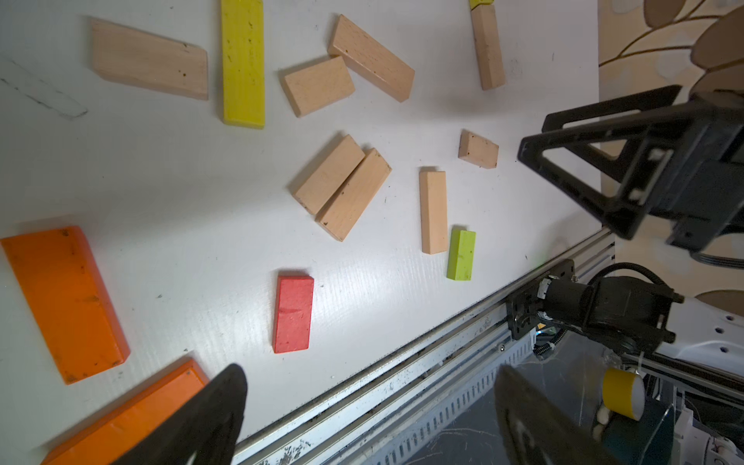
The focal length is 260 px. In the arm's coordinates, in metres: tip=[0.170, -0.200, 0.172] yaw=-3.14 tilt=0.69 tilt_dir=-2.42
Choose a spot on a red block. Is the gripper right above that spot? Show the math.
Red block: at (293, 286)
Where the gripper would land: (280, 291)
Gap right in the image ≈ 0.010 m
Gap up in the image ≈ 0.003 m
Image right, in the arm's axes = (cos(yaw), sin(yaw)) = (cos(-3.14), sin(-3.14)) = (-1.000, -0.002)
Image up, in the arm's axes = (-sin(yaw), cos(yaw)) = (0.002, -1.000)
Move = gap right × image right + gap up × image up = 0.010 × (-1.000, -0.002) + 0.003 × (0.002, -1.000) = (-0.010, -0.003) m
New position = tip + move = (0.170, -0.200) + (-0.010, -0.003) = (0.160, -0.203) m
Distance to move = √((-0.010)² + (-0.003)²) = 0.010 m
Lined up (within 0.02 m)? 0.010 < 0.02, so yes
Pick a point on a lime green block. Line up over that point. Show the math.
Lime green block: at (463, 238)
Where the gripper would land: (280, 291)
Gap right in the image ≈ 0.218 m
Gap up in the image ≈ 0.036 m
Image right, in the arm's axes = (cos(yaw), sin(yaw)) = (cos(-3.14), sin(-3.14)) = (-1.000, -0.002)
Image up, in the arm's axes = (-sin(yaw), cos(yaw)) = (0.002, -1.000)
Move = gap right × image right + gap up × image up = 0.218 × (-1.000, -0.002) + 0.036 × (0.002, -1.000) = (-0.218, -0.036) m
New position = tip + move = (0.170, -0.200) + (-0.218, -0.036) = (-0.048, -0.236) m
Distance to move = √((-0.218)² + (-0.036)²) = 0.221 m
Lined up before moving (within 0.02 m)? 0.221 ≥ 0.02, so no
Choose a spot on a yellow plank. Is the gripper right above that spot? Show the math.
Yellow plank: at (244, 91)
Where the gripper would land: (280, 291)
Gap right in the image ≈ -0.026 m
Gap up in the image ≈ 0.146 m
Image right, in the arm's axes = (cos(yaw), sin(yaw)) = (cos(-3.14), sin(-3.14)) = (-1.000, -0.002)
Image up, in the arm's axes = (-sin(yaw), cos(yaw)) = (0.002, -1.000)
Move = gap right × image right + gap up × image up = -0.026 × (-1.000, -0.002) + 0.146 × (0.002, -1.000) = (0.026, -0.146) m
New position = tip + move = (0.170, -0.200) + (0.026, -0.146) = (0.196, -0.346) m
Distance to move = √(0.026² + (-0.146)²) = 0.148 m
Lined up (within 0.02 m)? 0.148 ≥ 0.02, so no
